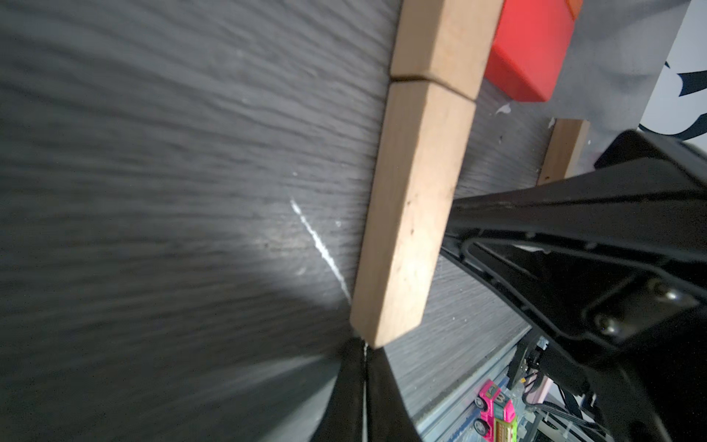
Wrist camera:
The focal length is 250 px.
[request] 1 inch: is point (411, 90) farther than that from the camera? Reply YES or NO.
[reply] YES
[request] How do point (277, 280) and point (556, 23) compare, which is closer to the camera?
[reply] It's point (277, 280).
[request] Determine whether point (370, 341) is positioned at a distance of less than 7.5 inches from the camera. Reply YES or NO.
[reply] YES
[request] Estimate, in the real 3D scene, the distance from point (383, 229) to point (491, 241).
[reply] About 1.7 inches, straight-line.
